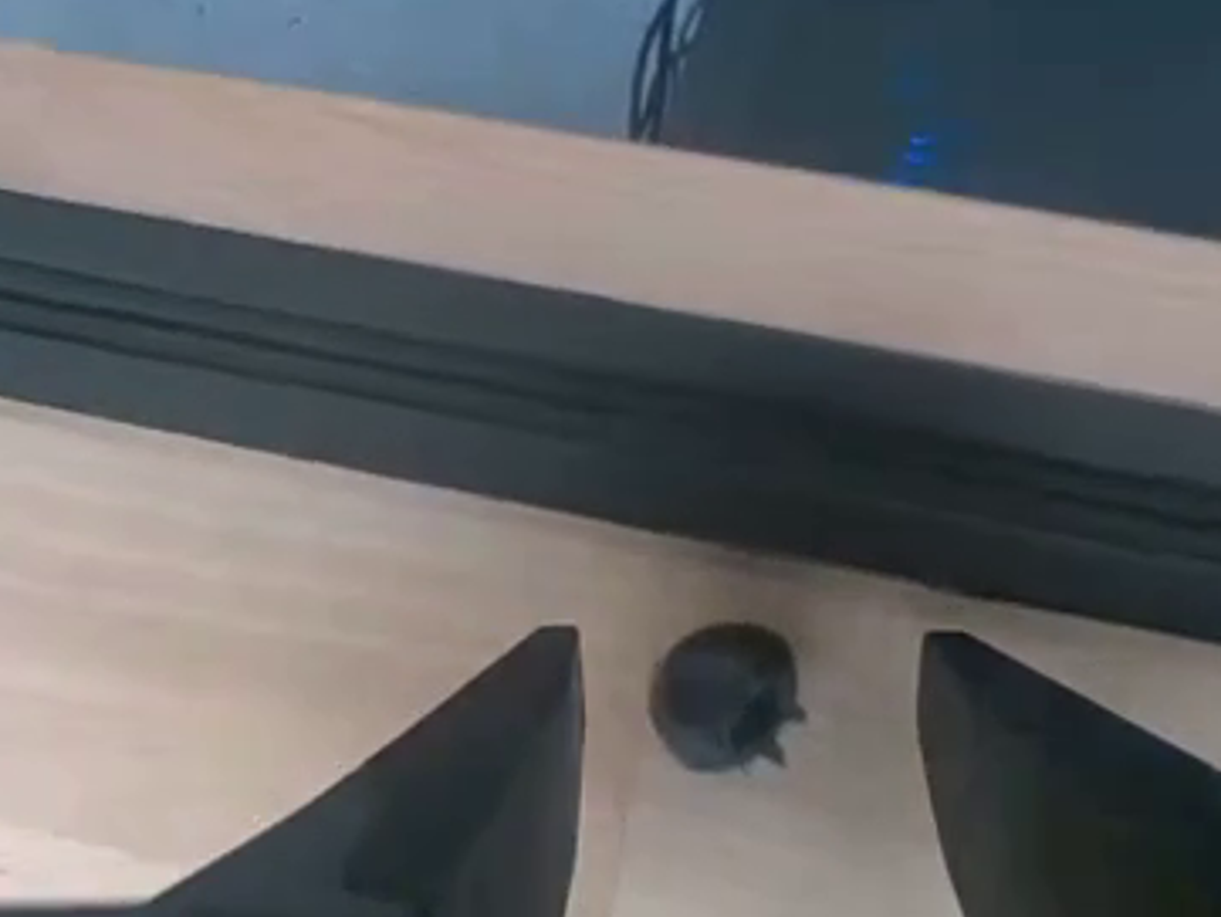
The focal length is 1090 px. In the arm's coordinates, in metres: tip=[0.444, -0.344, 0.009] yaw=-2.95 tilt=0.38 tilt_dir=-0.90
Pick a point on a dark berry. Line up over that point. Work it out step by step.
Dark berry: at (728, 705)
Where the gripper would land: (768, 689)
Error right in the image ≈ -0.003 m
Error up in the image ≈ -0.001 m
Image right, in the arm's axes = (cos(yaw), sin(yaw)) = (cos(-2.95), sin(-2.95)) = (-0.982, -0.190)
Image up, in the arm's axes = (-sin(yaw), cos(yaw)) = (0.190, -0.982)
Move = error right · image right + error up · image up = -0.003 · (-0.982, -0.190) + (-0.001) · (0.190, -0.982) = (0.003, 0.002) m
Target = tip + move = (0.444, -0.344) + (0.003, 0.002) = (0.447, -0.342) m
Length of the move = √(0.003² + 0.002²) = 0.004 m
Lined up to begin with (within 0.02 m)? 0.004 < 0.02, so yes
